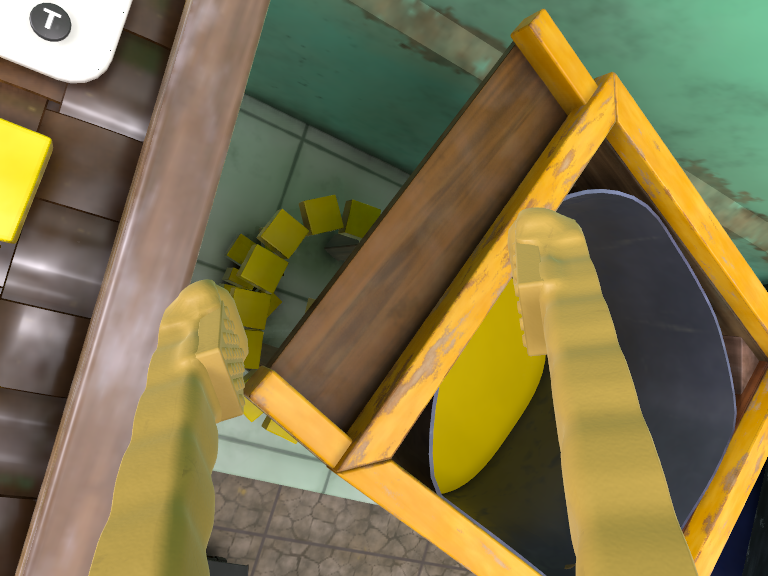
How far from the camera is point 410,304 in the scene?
58.1cm

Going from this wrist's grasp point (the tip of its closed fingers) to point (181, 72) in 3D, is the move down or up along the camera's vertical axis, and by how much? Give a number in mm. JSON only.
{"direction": "up", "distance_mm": 103}

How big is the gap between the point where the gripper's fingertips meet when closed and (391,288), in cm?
39.9

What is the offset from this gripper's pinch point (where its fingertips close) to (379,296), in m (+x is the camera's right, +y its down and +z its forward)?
(-0.001, 0.008, 0.393)

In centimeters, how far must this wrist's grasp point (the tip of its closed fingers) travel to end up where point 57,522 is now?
20.8

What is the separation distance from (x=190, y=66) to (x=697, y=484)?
2.412ft

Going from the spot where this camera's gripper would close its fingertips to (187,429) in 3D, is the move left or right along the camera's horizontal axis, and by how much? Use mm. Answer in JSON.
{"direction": "left", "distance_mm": 33}

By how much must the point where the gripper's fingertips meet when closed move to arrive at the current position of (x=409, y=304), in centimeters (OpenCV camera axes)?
(2.6, 1.5, 40.7)

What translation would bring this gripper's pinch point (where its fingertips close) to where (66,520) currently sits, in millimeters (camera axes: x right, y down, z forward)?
(-140, 104, 111)

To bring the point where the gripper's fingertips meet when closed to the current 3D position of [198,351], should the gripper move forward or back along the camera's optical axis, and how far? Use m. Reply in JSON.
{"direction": "back", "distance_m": 0.035}

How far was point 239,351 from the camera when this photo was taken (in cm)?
16.4

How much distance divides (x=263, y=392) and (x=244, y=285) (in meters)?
0.702

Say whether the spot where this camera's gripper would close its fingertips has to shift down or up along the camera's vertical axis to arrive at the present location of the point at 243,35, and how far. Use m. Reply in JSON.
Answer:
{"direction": "up", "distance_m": 0.126}

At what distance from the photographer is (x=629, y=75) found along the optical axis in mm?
822

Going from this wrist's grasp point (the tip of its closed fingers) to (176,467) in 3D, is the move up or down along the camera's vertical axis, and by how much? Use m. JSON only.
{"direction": "down", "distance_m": 0.029}

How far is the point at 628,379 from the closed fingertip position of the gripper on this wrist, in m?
0.088

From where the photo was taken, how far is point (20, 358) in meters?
0.319

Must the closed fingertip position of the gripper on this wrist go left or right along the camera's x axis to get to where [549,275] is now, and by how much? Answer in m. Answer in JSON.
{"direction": "right", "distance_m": 0.038}

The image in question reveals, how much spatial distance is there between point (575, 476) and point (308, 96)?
1128 mm

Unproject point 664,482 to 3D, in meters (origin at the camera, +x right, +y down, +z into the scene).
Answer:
(0.034, 0.024, 0.077)
